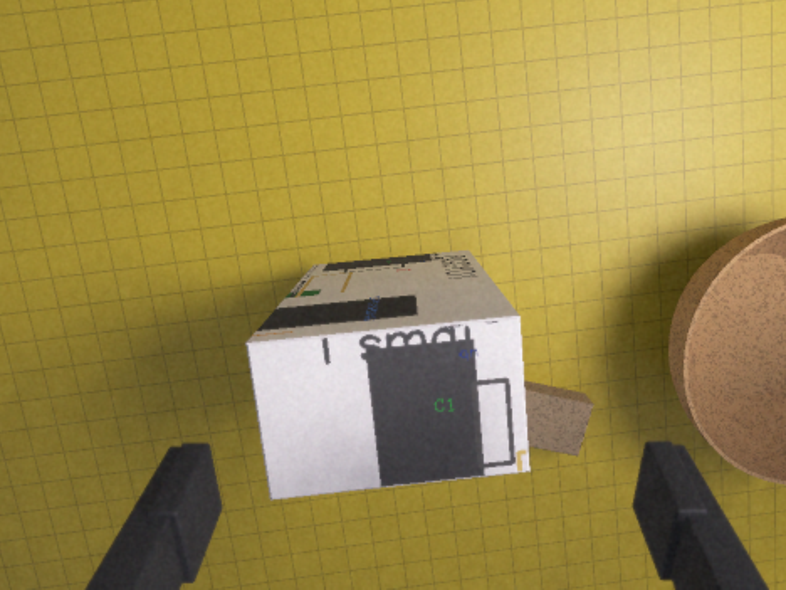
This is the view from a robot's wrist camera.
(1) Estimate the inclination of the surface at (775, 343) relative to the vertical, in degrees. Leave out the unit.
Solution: 90
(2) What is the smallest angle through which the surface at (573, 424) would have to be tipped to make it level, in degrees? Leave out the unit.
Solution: 0
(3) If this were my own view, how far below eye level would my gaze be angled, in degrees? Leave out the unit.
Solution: 78
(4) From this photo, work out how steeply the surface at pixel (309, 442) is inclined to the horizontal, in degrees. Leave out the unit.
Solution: 0
